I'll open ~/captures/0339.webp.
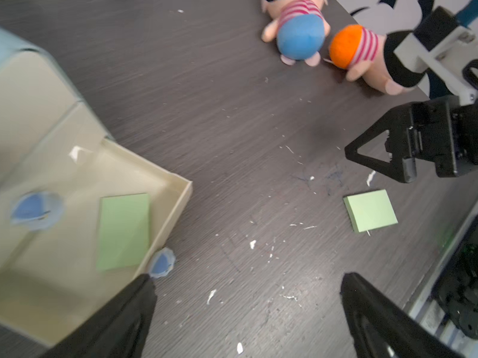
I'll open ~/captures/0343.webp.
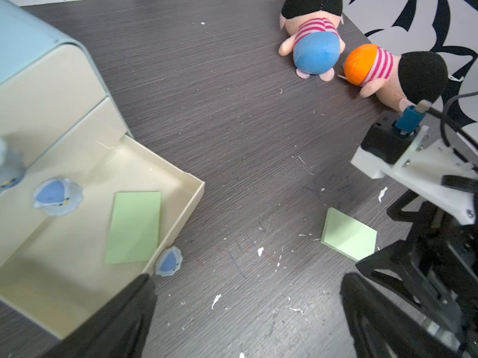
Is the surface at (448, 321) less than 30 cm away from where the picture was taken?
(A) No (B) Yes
B
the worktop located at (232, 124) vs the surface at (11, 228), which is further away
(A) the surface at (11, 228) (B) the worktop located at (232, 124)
B
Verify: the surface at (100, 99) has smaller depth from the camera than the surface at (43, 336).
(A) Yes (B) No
A
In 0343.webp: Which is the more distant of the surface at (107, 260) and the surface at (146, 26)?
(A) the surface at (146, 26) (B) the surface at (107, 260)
A
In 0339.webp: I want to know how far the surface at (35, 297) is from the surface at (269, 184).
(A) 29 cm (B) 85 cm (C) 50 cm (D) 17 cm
A
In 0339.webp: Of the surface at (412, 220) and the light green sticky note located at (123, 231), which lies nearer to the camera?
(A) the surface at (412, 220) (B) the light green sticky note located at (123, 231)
B
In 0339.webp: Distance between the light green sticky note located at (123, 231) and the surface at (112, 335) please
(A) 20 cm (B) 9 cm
A
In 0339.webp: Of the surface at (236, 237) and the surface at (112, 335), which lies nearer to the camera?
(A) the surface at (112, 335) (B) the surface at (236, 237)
A
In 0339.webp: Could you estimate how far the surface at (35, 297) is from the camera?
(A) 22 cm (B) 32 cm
A
